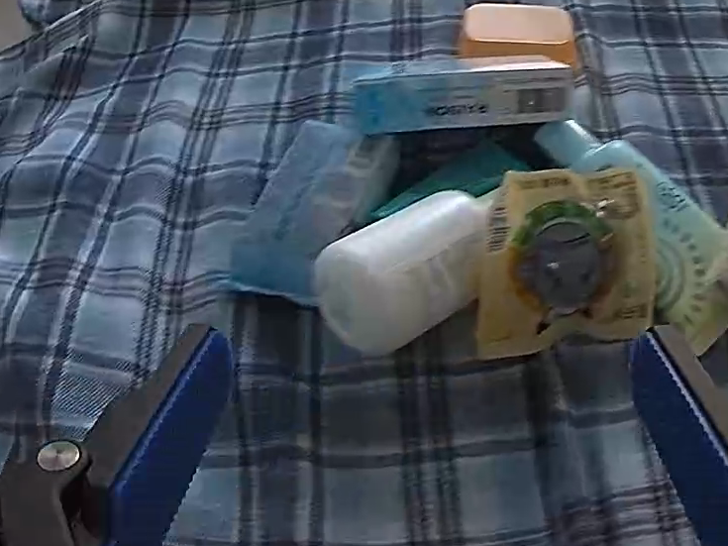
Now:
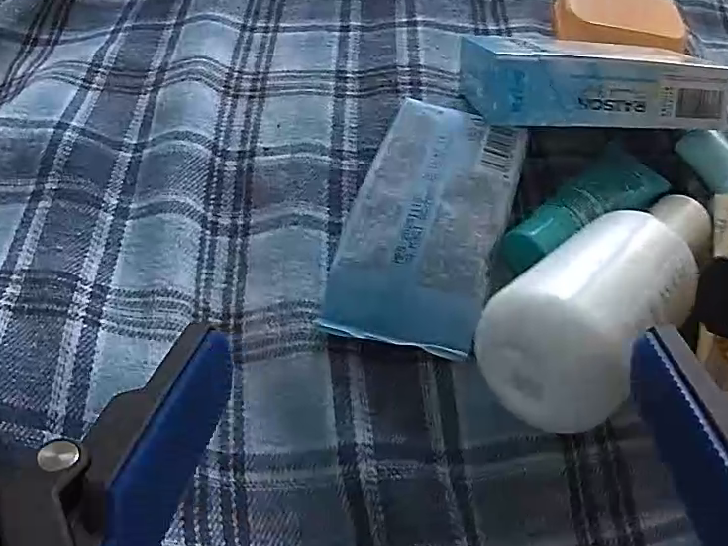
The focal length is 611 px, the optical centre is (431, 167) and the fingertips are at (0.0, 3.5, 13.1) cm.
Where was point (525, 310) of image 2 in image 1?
[328, 265]
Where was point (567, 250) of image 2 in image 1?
[381, 223]
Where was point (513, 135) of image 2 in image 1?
[380, 140]
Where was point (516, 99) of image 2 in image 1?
[375, 113]
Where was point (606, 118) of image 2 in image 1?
[453, 120]
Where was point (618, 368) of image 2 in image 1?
[397, 305]
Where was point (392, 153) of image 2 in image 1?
[288, 162]
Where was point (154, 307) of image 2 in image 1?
[122, 277]
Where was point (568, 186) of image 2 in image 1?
[431, 176]
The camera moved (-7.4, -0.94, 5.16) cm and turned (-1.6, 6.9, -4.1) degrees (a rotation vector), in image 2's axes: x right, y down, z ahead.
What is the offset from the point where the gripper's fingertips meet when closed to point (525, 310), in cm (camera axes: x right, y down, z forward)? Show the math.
Match in image 1: (328, 265)
Lens distortion: small
With the camera's turn undone = (328, 265) rotated by (1.6, -6.9, 4.1) degrees = (245, 240)
Parallax in x = 245 - 525 = -280 px
Pixels from centre = 245 - 431 = -186 px
Depth = (focal length * move right - pixels from centre * move ahead) / parallax = (611 * (-7.4) - (-186) * 5.16) / (-280) = (-4521.4 - (-959.76)) / (-280) = -3561.64 / (-280) = 12.7 cm
Right of the camera = (x - centre x) * depth / focal length = (525 - 431) * 12.7 / 611 = 2.0 cm
Down from the camera = (y - centre y) * depth / focal length = (310 - 167) * 12.7 / 611 = 3.0 cm
Offset = (right, down, depth) - fingertips = (2.0, 3.0, 12.7) - (0.0, 3.5, 13.1) = (2.0, -0.5, -0.4) cm
Is that point where the fingertips would close? maybe
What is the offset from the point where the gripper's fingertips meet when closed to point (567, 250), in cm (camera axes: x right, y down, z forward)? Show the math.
Match in image 1: (381, 223)
Lens distortion: small
With the camera's turn undone = (381, 223) rotated by (1.6, -6.9, 4.1) degrees = (303, 200)
Parallax in x = 303 - 567 = -264 px
Pixels from centre = 303 - 431 = -128 px
Depth = (focal length * move right - pixels from centre * move ahead) / parallax = (611 * (-7.4) - (-128) * 5.16) / (-264) = (-4521.4 - (-660.48)) / (-264) = -3860.92 / (-264) = 14.6 cm
Right of the camera = (x - centre x) * depth / focal length = (567 - 431) * 14.6 / 611 = 3.2 cm
Down from the camera = (y - centre y) * depth / focal length = (250 - 167) * 14.6 / 611 = 2.0 cm
Offset = (right, down, depth) - fingertips = (3.2, 2.0, 14.6) - (0.0, 3.5, 13.1) = (3.2, -1.5, 1.5) cm
Is that point where the fingertips would close? no
